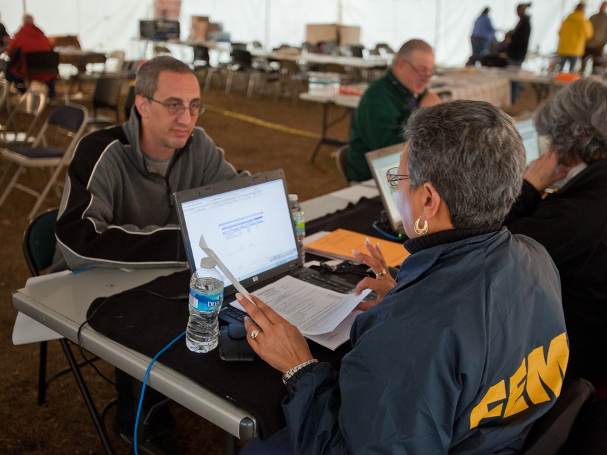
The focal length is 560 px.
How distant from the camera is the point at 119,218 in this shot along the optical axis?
204 centimetres

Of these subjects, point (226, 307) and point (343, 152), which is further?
point (343, 152)

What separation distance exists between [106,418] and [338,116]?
7965 mm

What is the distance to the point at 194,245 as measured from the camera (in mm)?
1471

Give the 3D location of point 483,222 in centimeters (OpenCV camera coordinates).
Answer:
(34, -1, 106)

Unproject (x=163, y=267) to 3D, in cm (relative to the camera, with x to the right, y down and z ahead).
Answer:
(-45, 13, 179)

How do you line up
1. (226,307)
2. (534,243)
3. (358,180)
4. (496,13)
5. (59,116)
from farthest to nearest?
(496,13) > (59,116) > (358,180) > (226,307) > (534,243)

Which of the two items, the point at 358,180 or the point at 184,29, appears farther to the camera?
the point at 184,29

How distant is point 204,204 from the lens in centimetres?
150

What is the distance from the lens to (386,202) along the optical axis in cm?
220

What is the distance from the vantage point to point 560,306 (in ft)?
3.76

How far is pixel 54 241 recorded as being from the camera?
2056 millimetres

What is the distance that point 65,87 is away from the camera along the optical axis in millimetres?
8577

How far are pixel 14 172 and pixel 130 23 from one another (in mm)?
8570

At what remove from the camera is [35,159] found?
4.04 m

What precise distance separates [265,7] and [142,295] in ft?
44.6

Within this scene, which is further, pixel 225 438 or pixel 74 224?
pixel 74 224

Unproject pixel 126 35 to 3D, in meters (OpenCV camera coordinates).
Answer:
(-4.04, -4.40, 12.77)

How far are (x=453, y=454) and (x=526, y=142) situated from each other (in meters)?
2.51

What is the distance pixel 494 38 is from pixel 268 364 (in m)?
12.6

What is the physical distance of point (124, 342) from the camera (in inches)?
52.7

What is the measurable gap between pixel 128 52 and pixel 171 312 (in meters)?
12.9

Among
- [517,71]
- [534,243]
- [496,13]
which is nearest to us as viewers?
[534,243]
